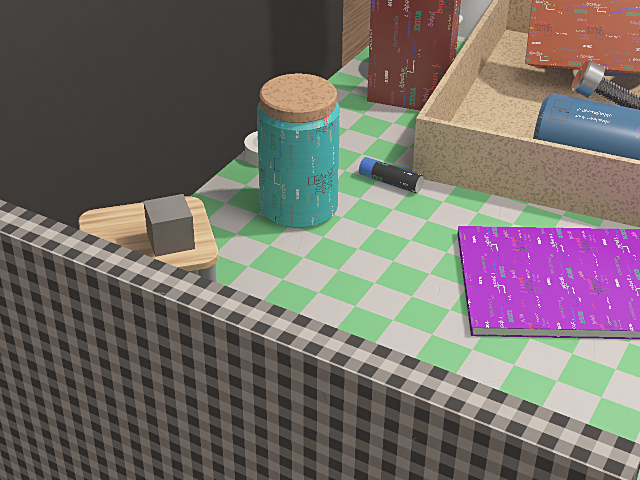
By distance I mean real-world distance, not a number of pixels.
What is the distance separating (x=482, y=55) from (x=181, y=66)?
471 mm

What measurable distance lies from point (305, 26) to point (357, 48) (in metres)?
1.38

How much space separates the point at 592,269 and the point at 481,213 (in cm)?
14.4

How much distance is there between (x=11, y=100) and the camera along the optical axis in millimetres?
1310

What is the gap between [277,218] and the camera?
1120 millimetres

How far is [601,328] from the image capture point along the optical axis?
989 millimetres

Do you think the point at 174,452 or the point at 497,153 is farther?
the point at 497,153

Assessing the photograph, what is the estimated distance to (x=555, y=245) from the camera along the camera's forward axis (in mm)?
1089

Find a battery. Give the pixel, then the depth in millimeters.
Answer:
[391, 175], 1178 millimeters

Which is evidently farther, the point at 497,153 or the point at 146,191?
the point at 146,191

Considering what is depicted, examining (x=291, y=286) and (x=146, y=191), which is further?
(x=146, y=191)

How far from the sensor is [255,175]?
3.957 ft

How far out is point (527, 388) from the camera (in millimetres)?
942

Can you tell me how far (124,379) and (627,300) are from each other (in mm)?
631

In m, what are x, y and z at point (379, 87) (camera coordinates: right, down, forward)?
(0.072, -0.185, 1.322)

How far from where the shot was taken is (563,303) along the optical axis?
1.02 m

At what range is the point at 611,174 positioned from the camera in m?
1.11

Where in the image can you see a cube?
[169,225]

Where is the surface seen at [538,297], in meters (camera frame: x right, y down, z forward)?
(0.206, 0.054, 1.023)
